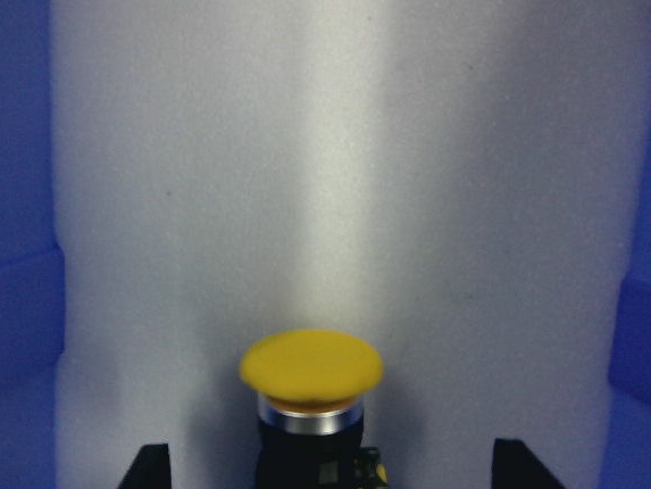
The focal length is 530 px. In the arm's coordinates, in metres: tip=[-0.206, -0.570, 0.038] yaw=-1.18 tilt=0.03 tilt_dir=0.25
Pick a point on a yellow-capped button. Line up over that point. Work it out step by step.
Yellow-capped button: at (308, 366)
Where the gripper would land: (328, 454)
Gap right in the image: about -0.006 m
Gap up in the image: about 0.031 m
Image right, in the arm's axes = (cos(yaw), sin(yaw)) = (cos(-1.18), sin(-1.18)) = (0.381, -0.925)
Image up, in the arm's axes = (-sin(yaw), cos(yaw)) = (0.925, 0.381)
Move = gap right * image right + gap up * image up = -0.006 * (0.381, -0.925) + 0.031 * (0.925, 0.381) = (0.026, 0.017) m
New position = tip + move = (-0.206, -0.570) + (0.026, 0.017) = (-0.180, -0.553) m
Distance to move = sqrt(0.026^2 + 0.017^2) = 0.031 m
Lined up to begin with (within 0.02 m)? 0.031 >= 0.02, so no
